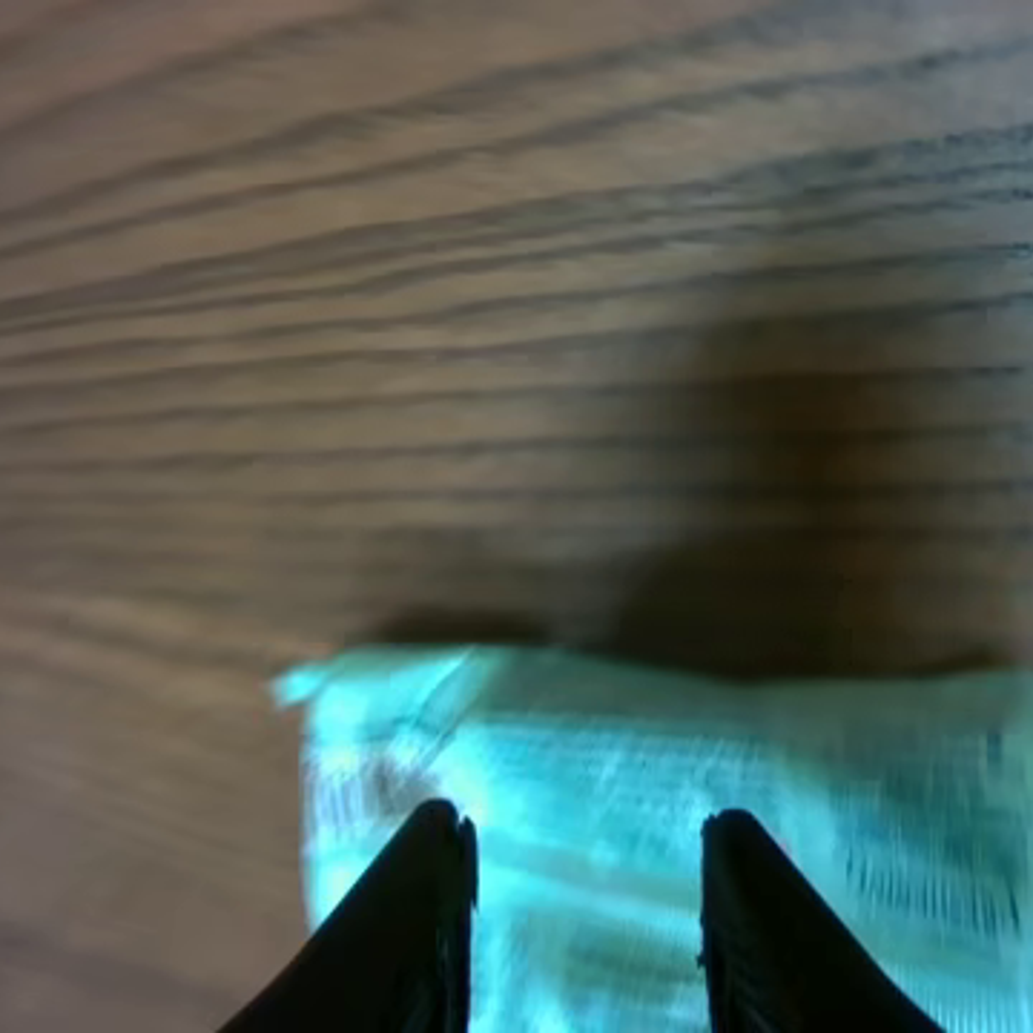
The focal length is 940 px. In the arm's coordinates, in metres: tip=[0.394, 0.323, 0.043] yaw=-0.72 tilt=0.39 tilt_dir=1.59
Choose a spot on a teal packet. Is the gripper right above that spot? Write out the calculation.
Teal packet: at (954, 793)
Spot straight below the gripper: (663, 758)
Gap right in the picture ≈ 0.035 m
Gap up in the picture ≈ 0.000 m
Picture right, in the arm's axes = (cos(yaw), sin(yaw)) = (cos(-0.72), sin(-0.72)) = (0.752, -0.659)
Picture up, in the arm's axes = (-sin(yaw), cos(yaw)) = (0.659, 0.752)
Move = gap right · picture right + gap up · picture up = 0.035 · (0.752, -0.659) + 0.000 · (0.659, 0.752) = (0.026, -0.023) m
Target = tip + move = (0.394, 0.323) + (0.026, -0.023) = (0.420, 0.300) m
Distance to move = √(0.026² + (-0.023)²) = 0.035 m
Lined up (within 0.02 m)? 0.035 ≥ 0.02, so no
